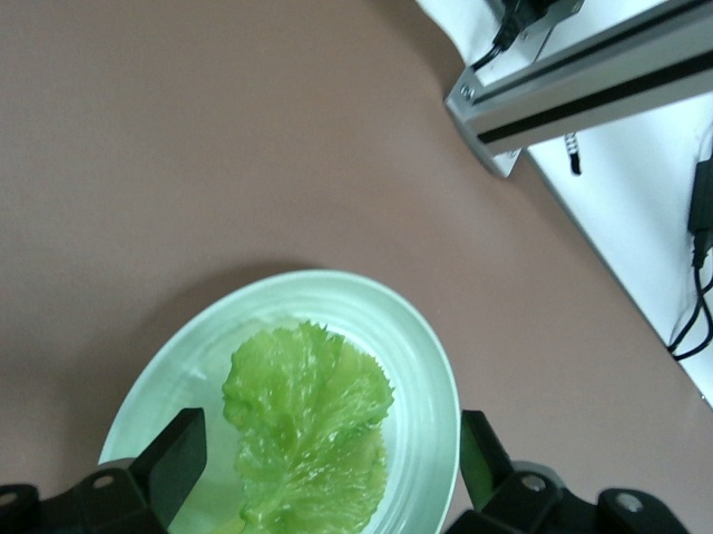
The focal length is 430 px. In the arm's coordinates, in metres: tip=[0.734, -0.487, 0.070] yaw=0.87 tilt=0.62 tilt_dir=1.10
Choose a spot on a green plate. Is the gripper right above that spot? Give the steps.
Green plate: at (184, 377)
Going straight down, the gripper lands at: (275, 405)
Offset right in the image ≈ -0.041 m
Offset up in the image ≈ 0.018 m
Image right, in the arm's axes = (cos(yaw), sin(yaw)) = (cos(0.87), sin(0.87)) = (0.645, 0.764)
Image up, in the arm's axes = (-sin(yaw), cos(yaw)) = (-0.764, 0.645)
Move = offset right × image right + offset up × image up = -0.041 × (0.645, 0.764) + 0.018 × (-0.764, 0.645) = (-0.040, -0.020) m
New position = tip + move = (0.734, -0.487) + (-0.040, -0.020) = (0.694, -0.507) m
Length of the move = √((-0.040)² + (-0.020)²) = 0.045 m
Lined up (within 0.02 m)? 0.045 ≥ 0.02, so no
